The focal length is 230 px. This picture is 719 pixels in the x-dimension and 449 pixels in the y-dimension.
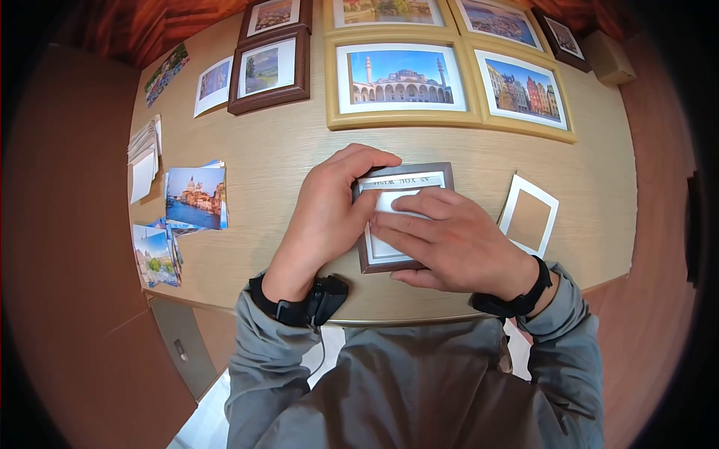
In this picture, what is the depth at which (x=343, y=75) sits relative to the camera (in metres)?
0.255

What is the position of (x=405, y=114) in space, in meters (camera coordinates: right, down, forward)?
(0.065, -0.137, 0.247)

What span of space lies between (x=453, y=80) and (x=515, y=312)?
30.9cm

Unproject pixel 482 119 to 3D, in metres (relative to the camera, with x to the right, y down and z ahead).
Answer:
(0.165, -0.138, 0.232)

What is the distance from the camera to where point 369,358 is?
0.936ft

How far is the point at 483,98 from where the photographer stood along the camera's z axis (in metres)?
0.227

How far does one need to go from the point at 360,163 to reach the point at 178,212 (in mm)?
326

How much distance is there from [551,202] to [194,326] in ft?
3.026

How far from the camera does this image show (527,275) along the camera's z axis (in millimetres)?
194

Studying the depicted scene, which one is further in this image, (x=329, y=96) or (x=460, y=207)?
(x=329, y=96)

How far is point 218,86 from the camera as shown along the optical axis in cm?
26.7

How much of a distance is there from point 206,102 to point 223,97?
0.046 m

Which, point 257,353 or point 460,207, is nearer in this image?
point 460,207

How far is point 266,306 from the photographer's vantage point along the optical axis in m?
0.234

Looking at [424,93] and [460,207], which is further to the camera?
[424,93]

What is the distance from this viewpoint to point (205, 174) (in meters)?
0.300

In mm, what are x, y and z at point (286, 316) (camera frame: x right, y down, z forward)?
(-71, 97, 237)

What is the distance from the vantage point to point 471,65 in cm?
21.9

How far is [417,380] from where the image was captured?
0.224 metres

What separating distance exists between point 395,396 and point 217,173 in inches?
15.15

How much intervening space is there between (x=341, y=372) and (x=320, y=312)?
115 mm
